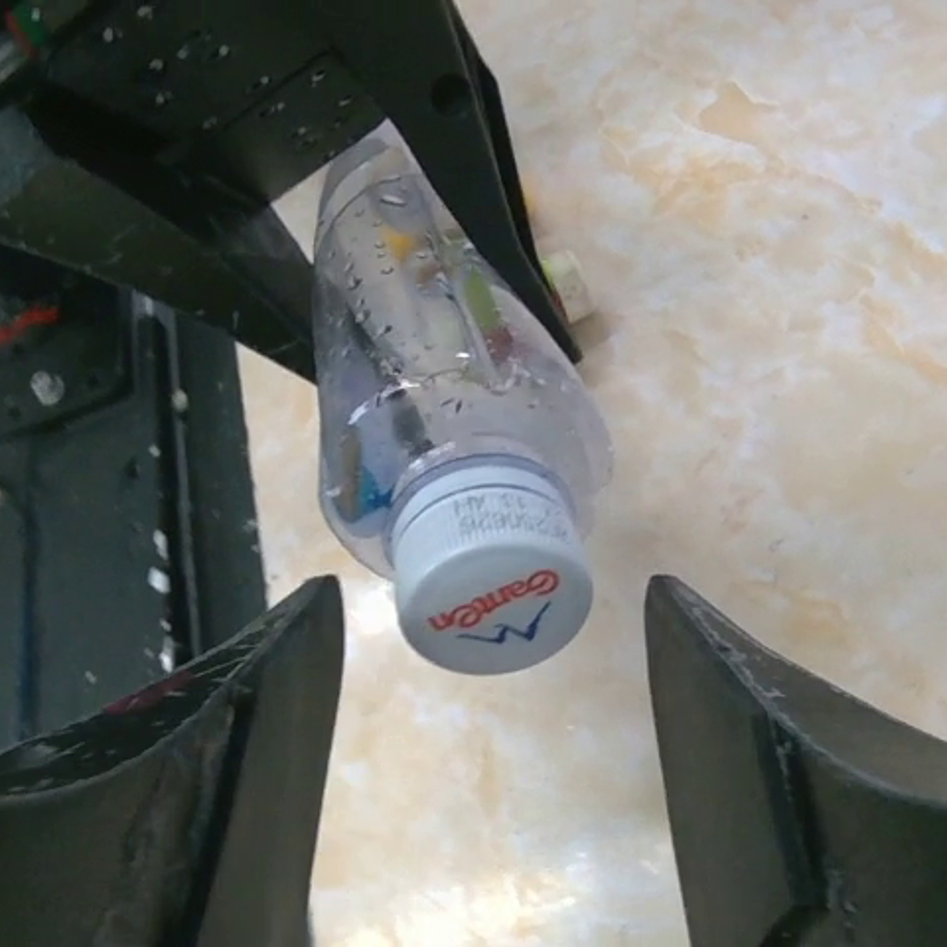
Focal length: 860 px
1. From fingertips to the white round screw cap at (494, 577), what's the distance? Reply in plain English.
approx 0.8in
